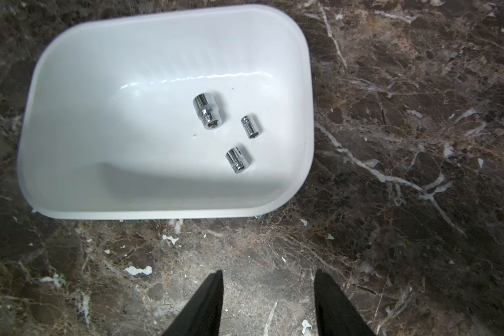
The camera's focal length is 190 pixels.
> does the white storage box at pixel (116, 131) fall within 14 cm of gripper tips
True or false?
False
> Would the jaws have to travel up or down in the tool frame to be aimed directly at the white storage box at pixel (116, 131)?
Up
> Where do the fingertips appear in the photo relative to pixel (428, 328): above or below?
Above
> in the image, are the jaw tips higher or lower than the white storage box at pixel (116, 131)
Lower
